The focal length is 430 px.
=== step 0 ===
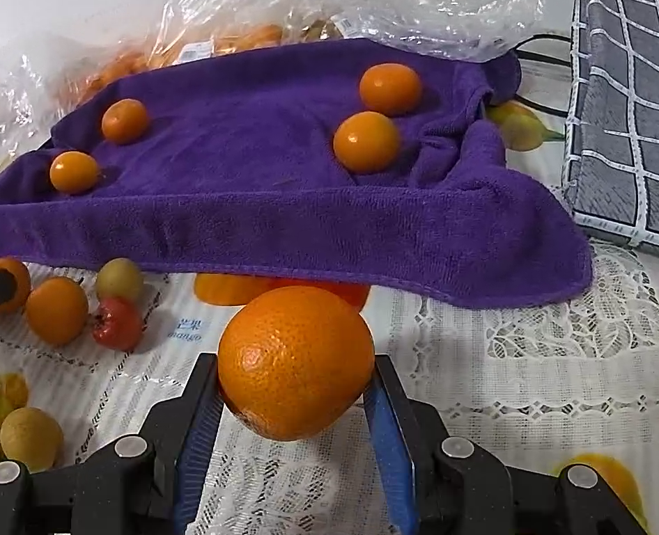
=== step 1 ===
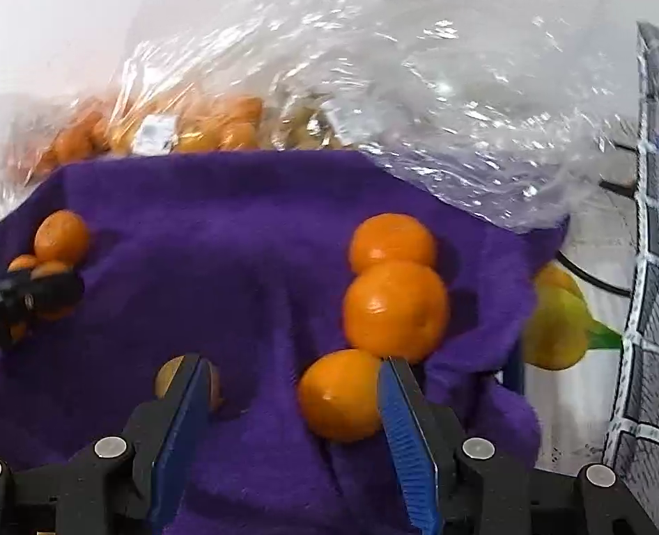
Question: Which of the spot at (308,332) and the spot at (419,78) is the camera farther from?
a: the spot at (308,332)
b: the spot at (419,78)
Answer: b: the spot at (419,78)

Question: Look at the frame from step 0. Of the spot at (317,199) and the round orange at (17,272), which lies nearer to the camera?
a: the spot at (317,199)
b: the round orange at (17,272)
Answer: a: the spot at (317,199)

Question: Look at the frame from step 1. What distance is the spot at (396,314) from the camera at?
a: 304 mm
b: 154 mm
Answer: b: 154 mm

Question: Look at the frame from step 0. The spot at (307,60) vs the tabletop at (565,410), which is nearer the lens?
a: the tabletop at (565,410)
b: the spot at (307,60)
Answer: a: the tabletop at (565,410)

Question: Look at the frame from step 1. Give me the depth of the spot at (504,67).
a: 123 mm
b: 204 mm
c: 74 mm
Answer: b: 204 mm

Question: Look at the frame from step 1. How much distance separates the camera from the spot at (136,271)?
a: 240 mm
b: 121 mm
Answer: a: 240 mm

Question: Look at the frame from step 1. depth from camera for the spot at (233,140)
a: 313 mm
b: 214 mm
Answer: a: 313 mm

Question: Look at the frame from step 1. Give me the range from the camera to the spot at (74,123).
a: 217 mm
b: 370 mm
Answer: b: 370 mm

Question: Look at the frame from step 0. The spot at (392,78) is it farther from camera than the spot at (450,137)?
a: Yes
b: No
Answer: a: Yes

